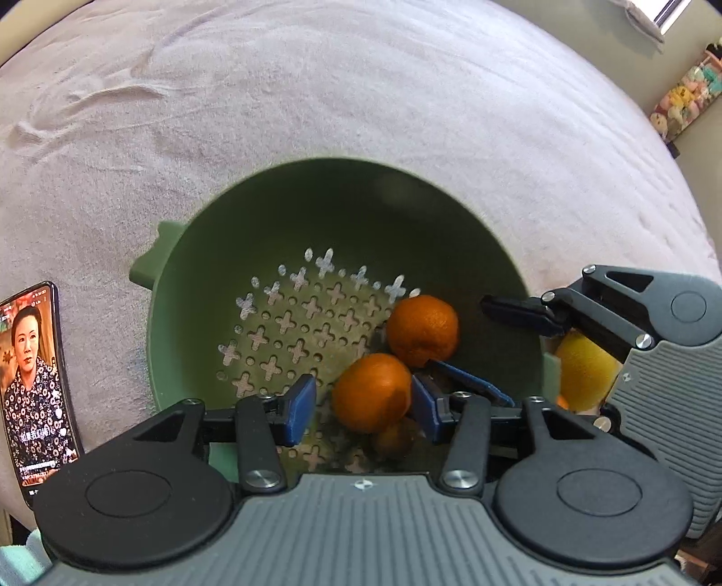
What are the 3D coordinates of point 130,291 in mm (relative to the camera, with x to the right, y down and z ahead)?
(-157, -7, 188)

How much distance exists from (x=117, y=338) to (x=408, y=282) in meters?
0.205

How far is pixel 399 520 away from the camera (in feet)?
0.167

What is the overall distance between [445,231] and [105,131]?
0.327 meters

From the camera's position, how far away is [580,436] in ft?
0.230

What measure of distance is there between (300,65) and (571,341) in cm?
41.0

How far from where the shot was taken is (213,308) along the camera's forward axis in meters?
0.175

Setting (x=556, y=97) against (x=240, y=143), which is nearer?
(x=240, y=143)

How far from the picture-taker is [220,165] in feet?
0.794

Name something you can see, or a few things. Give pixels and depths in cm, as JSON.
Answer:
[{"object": "bowl", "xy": [181, 288], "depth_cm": 13.5}]

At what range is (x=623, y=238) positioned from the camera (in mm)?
377

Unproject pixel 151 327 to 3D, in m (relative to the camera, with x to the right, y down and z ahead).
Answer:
(-0.082, 0.010, 0.112)

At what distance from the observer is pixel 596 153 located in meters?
0.465

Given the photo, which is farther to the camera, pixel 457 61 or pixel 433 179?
pixel 457 61

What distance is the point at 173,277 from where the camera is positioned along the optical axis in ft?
0.419

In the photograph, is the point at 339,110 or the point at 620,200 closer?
the point at 339,110

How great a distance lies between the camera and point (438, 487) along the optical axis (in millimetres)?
61

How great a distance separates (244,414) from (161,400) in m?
0.045
